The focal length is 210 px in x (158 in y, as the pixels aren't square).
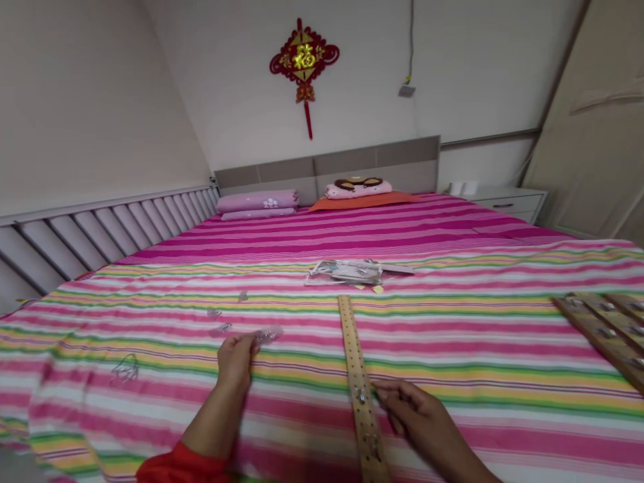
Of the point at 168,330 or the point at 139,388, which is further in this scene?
the point at 168,330

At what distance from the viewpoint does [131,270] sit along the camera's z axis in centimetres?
86.4

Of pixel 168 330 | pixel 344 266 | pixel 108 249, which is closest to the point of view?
pixel 168 330

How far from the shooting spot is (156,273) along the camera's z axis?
32.88 inches

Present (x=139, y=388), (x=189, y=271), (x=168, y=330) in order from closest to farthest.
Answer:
(x=139, y=388) < (x=168, y=330) < (x=189, y=271)

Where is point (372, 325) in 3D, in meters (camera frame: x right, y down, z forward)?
(0.112, 0.260, 0.516)

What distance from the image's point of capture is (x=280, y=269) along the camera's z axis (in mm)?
798

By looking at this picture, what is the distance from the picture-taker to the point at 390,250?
0.919 meters

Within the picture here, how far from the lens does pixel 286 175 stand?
200.5 cm

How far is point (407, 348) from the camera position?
0.460m

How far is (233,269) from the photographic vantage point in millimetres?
828

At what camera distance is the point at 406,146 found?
194.0 centimetres

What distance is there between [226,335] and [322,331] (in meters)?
0.239

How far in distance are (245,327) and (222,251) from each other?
0.647 meters

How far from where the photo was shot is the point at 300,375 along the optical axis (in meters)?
0.389

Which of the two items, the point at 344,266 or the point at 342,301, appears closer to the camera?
the point at 342,301

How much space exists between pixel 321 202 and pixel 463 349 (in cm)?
146.2

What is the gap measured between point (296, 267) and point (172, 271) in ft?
1.869

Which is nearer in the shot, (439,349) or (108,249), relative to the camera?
(439,349)

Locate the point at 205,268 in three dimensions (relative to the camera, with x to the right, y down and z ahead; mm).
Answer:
(-509, 159, 845)

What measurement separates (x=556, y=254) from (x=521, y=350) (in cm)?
53.6

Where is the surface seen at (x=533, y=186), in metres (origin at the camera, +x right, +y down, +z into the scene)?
(1.840, -0.650, 2.266)

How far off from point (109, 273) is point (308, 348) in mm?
1071
